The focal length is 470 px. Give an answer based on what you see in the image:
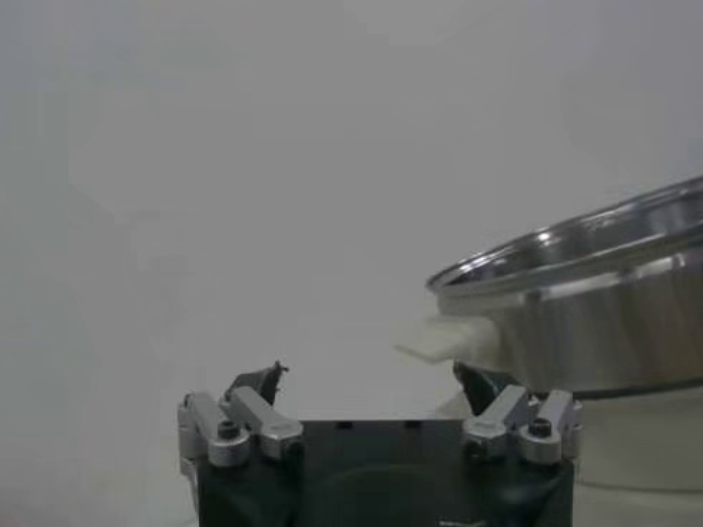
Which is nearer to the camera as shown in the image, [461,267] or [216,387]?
[461,267]

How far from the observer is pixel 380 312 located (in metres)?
0.633

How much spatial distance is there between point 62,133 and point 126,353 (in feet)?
0.902

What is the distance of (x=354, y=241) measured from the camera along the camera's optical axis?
62.3 centimetres

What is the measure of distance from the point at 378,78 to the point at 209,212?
0.282m

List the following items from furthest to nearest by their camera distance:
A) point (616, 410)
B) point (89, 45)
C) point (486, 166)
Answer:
point (486, 166), point (89, 45), point (616, 410)

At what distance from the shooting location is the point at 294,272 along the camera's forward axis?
2.003ft

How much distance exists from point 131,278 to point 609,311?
0.526 meters

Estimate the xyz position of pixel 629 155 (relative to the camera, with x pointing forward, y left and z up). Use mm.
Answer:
(701, -412, 160)

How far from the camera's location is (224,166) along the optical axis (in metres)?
0.590

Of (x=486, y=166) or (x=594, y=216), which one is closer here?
(x=594, y=216)

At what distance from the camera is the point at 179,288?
23.08 inches

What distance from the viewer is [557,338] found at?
0.825 feet

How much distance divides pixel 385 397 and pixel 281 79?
17.27 inches

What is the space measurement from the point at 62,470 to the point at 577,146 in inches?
32.02

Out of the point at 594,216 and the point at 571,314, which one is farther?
the point at 594,216

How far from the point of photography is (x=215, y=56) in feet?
1.911

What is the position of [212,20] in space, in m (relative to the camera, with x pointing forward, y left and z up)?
(0.581, 0.173, 0.301)

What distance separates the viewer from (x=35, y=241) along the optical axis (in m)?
0.555

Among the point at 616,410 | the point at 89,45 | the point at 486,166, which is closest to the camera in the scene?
the point at 616,410

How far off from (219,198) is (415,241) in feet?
0.860

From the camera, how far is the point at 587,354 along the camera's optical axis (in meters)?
0.244

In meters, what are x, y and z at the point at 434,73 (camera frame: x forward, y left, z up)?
(0.637, -0.112, 0.256)
